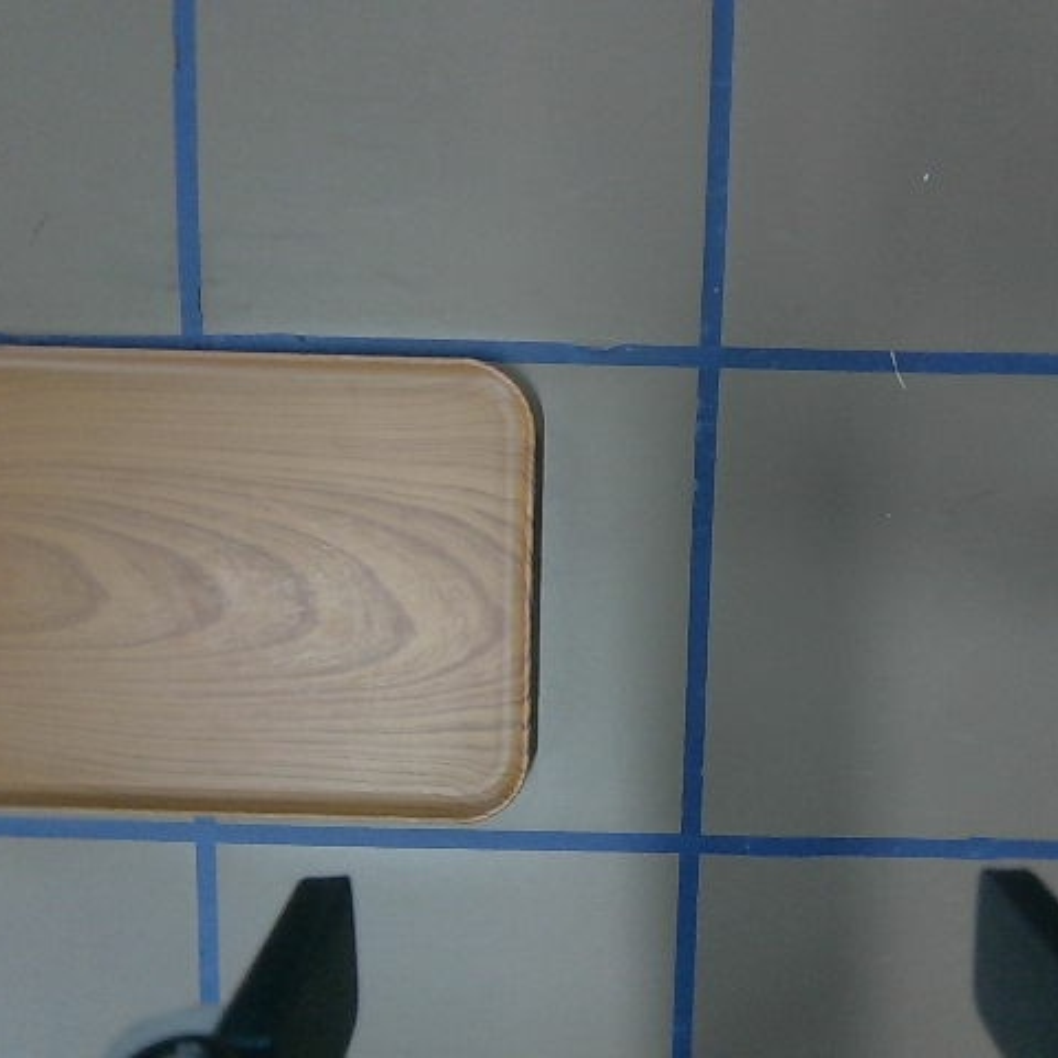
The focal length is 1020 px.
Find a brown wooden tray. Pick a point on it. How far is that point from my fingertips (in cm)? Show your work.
Where the fingertips would meet: at (658, 899), depth ≈ 16.0 cm
Brown wooden tray: at (192, 583), depth ≈ 49.4 cm
Forward = object depth - fingertip depth = 49.4 - 16.0 = 33.4 cm
Right of the fingertips ≈ -19.9 cm
Down from the fingertips ≈ -3.3 cm
Distance = √(forward² + right² + down²) = √(33.4² + (-19.9)² + (-3.3)²) = 39.0 cm
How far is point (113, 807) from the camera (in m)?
0.509
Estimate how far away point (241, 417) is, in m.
0.484
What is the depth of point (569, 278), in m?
0.477
